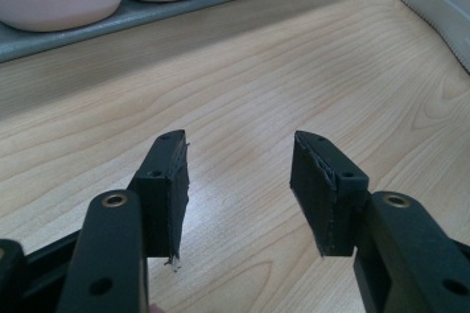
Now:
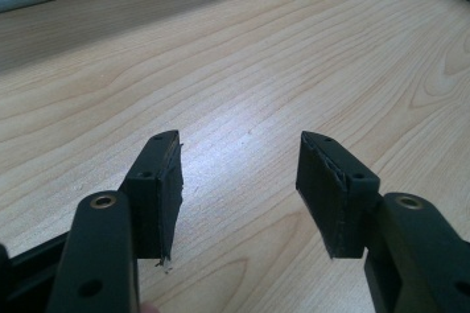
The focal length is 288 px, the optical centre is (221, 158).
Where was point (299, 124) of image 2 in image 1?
hidden
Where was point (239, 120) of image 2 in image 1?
[260, 140]
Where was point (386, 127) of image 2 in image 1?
[391, 146]
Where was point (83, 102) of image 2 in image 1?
[126, 123]
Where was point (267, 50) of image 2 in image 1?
[282, 78]
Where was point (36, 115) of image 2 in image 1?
[87, 134]
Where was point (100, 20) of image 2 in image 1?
[138, 53]
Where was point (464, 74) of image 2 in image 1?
[461, 99]
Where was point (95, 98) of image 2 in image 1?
[136, 120]
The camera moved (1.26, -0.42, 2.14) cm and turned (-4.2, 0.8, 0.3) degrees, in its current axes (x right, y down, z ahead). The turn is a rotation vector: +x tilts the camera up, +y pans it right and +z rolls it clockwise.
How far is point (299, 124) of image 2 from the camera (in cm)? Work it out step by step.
Same point in image 1: hidden, so can't triangulate
Depth ≈ 18.4 cm
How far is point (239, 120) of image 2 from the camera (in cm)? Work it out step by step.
Same point in image 1: (260, 140)
Lens distortion: small
Corrected for the turn = (260, 140) rotated by (4.2, -0.8, -0.3) degrees = (256, 119)
Shift in x = 256 - 239 = 17 px
Pixels from centre = 256 - 221 = 35 px
Depth = (focal length * move right - pixels from centre * move ahead) / shift = (288 * 1.26 - 35 * 2.14) / 17 = (362.88 - 74.9) / 17 = 287.98 / 17 = 16.9 cm
